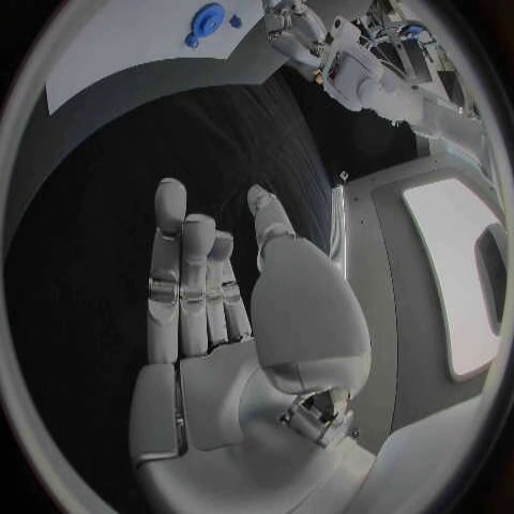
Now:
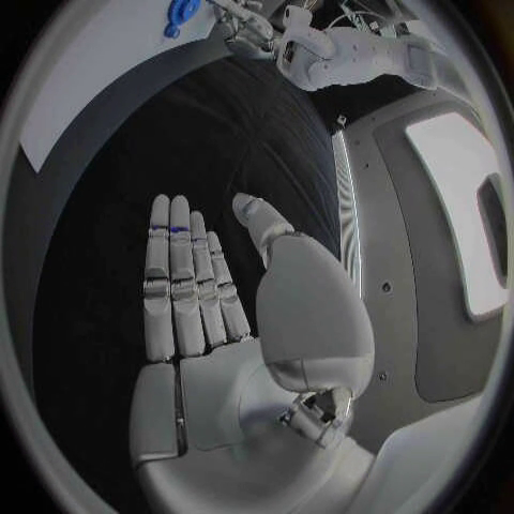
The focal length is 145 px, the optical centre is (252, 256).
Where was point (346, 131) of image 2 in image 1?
[346, 186]
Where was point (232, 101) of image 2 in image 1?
[243, 128]
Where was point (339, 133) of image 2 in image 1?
[340, 187]
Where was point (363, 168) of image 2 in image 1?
[358, 223]
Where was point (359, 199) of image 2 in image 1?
[350, 252]
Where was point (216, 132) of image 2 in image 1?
[221, 152]
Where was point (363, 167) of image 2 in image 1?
[358, 222]
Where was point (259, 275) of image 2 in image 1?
hidden
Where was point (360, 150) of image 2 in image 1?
[357, 206]
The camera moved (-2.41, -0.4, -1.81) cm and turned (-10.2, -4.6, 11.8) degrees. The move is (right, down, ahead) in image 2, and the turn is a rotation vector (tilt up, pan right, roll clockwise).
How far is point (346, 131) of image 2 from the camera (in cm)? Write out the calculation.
Match in image 1: (346, 186)
Lens distortion: too large to triangulate
Depth by eye ≈ 188.8 cm
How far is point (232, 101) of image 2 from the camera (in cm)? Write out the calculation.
Match in image 1: (243, 128)
Lens distortion: too large to triangulate
Depth by eye ≈ 70.7 cm
